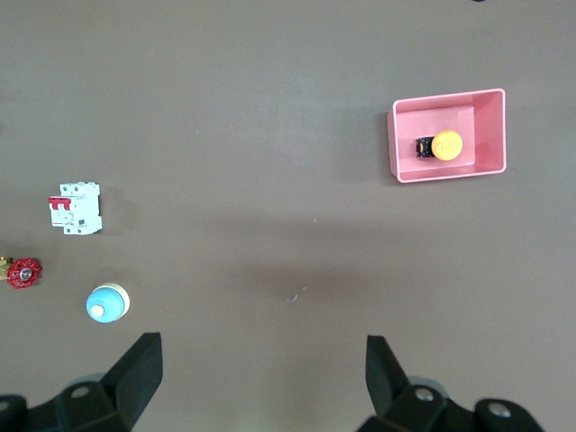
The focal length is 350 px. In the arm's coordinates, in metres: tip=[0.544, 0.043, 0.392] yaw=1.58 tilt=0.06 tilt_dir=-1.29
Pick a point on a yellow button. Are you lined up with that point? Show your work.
Yellow button: pixel (446, 143)
Where the gripper would land: (295, 221)
Gap right in the image ≈ 0.201 m
Gap up in the image ≈ 0.113 m
Image right, in the arm's axes = (cos(yaw), sin(yaw)) = (cos(1.58), sin(1.58)) = (-0.009, 1.000)
Image up, in the arm's axes = (-sin(yaw), cos(yaw)) = (-1.000, -0.009)
Move = gap right · image right + gap up · image up = 0.201 · (-0.009, 1.000) + 0.113 · (-1.000, -0.009) = (-0.115, 0.200) m
Target = tip + move = (0.544, 0.043) + (-0.115, 0.200) = (0.429, 0.243) m
Length of the move = √((-0.115)² + 0.200²) = 0.231 m
Lined up (within 0.02 m)? 0.231 ≥ 0.02, so no
